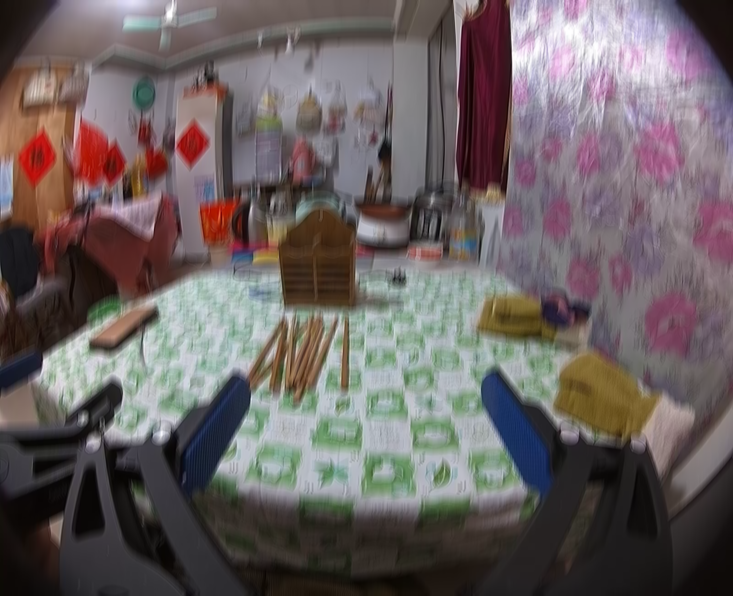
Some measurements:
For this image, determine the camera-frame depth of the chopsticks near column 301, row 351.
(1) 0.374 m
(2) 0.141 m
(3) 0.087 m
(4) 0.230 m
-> (1) 0.374 m
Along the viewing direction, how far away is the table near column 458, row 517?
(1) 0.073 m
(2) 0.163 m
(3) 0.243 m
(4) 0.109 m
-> (2) 0.163 m
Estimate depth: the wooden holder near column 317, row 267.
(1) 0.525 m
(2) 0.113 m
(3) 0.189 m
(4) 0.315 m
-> (1) 0.525 m
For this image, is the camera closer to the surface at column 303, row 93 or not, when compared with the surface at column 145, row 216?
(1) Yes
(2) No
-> (2) No
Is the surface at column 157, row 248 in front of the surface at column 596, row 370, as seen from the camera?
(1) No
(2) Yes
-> (1) No
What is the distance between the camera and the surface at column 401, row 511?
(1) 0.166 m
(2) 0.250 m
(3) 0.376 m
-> (1) 0.166 m
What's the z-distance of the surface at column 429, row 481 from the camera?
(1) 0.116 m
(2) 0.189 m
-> (2) 0.189 m
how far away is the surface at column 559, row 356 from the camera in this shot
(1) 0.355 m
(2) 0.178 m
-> (1) 0.355 m
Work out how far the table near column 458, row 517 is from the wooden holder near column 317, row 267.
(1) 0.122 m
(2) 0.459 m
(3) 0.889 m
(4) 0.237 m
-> (2) 0.459 m
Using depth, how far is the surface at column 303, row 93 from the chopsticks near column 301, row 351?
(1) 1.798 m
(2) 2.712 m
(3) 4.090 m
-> (2) 2.712 m
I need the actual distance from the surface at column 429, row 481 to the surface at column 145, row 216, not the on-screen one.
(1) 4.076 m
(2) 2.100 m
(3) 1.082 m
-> (2) 2.100 m
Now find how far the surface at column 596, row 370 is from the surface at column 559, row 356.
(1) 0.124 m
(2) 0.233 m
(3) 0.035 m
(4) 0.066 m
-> (1) 0.124 m
